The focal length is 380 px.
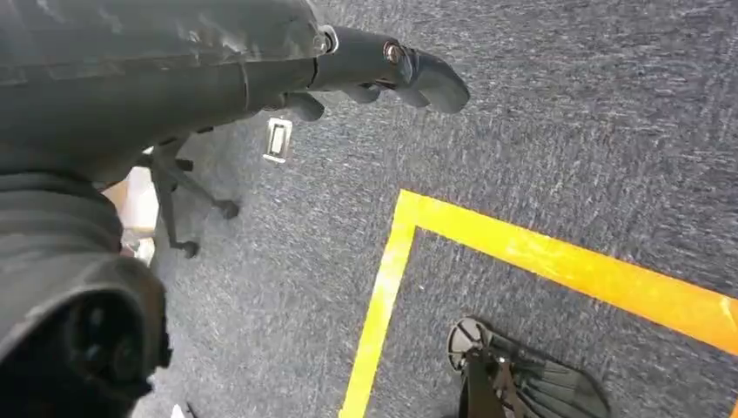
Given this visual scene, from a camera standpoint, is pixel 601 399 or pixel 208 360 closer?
pixel 601 399

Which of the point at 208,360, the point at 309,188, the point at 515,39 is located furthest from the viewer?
the point at 208,360

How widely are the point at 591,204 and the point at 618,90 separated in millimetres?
174

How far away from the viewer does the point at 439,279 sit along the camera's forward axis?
30.05 inches

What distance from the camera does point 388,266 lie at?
2.829ft

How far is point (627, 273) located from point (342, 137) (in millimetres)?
699

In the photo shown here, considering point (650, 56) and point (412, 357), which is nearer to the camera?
point (650, 56)

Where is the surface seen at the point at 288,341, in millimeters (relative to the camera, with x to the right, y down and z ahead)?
(-237, 393, 1132)

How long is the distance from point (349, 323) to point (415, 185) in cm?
39.0

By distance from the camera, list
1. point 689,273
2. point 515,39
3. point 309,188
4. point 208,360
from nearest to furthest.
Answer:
1. point 689,273
2. point 515,39
3. point 309,188
4. point 208,360

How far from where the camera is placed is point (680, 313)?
490 millimetres

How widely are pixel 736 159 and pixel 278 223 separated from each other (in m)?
1.053

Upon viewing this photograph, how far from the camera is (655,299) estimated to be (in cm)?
51.0

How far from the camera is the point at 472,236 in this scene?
0.713 meters

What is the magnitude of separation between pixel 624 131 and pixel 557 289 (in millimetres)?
259

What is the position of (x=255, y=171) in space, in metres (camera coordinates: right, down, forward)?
(-0.392, -0.136, 1.322)

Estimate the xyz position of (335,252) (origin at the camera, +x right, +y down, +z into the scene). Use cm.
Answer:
(-8.5, 10.9, 100.0)

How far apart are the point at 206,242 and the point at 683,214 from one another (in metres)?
1.545

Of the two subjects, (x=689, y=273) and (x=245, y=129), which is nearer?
(x=689, y=273)

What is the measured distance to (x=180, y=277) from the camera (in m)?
1.755

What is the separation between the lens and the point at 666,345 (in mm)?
499

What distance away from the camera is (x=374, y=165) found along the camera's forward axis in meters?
0.912

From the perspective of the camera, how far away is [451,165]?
0.760 meters
